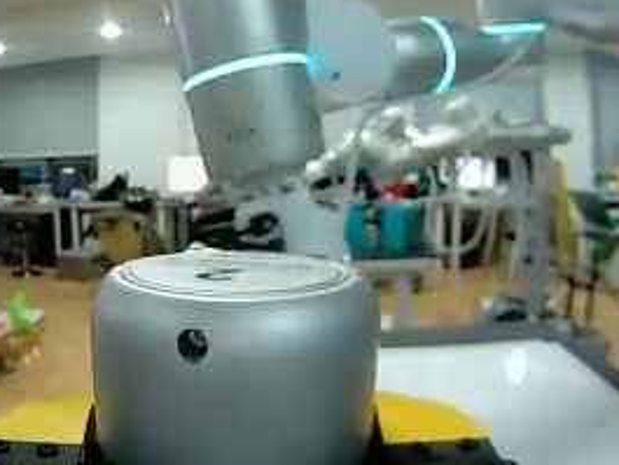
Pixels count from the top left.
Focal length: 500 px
**What is the Euclidean distance between the surface at (606, 80) and the surface at (64, 19)? A rough figure will do.**
5.3m

**If you measured from the camera, how much farther would the surface at (183, 141) be than the surface at (451, 150)? A rough figure will do.**
3.3m

**What is the distance between the camera and the surface at (508, 426)? A rough figure will do.**
0.5m

**distance camera the surface at (606, 80)
A rough figure will do.**
4.1m

**Who is nearer to the camera, the surface at (351, 80) or the surface at (419, 389)?**
the surface at (351, 80)

